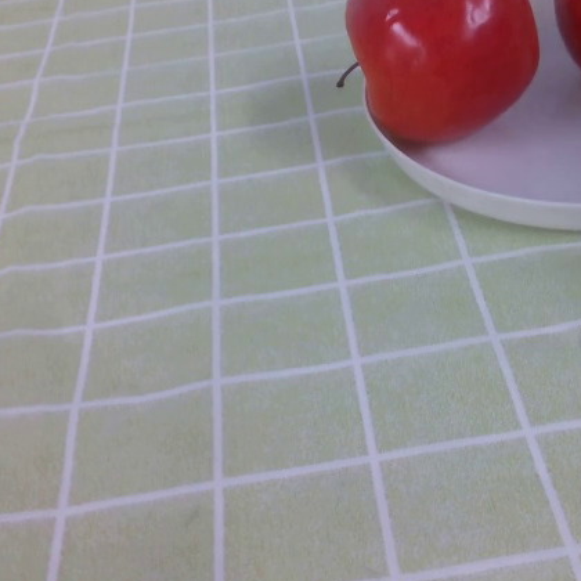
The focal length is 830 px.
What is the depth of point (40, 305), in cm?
32.8
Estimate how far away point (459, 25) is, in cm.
31.4
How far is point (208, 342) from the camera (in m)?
0.30
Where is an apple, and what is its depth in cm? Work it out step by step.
Pixel: (440, 14)
Edge pixels: (350, 40), (537, 40)
Span in the image = 537 - 350 = 187 px
Actual span: about 7.4 cm
Distance from the camera = focal length * actual span / span in the image = 830 * 7.4 / 187 = 32.8 cm
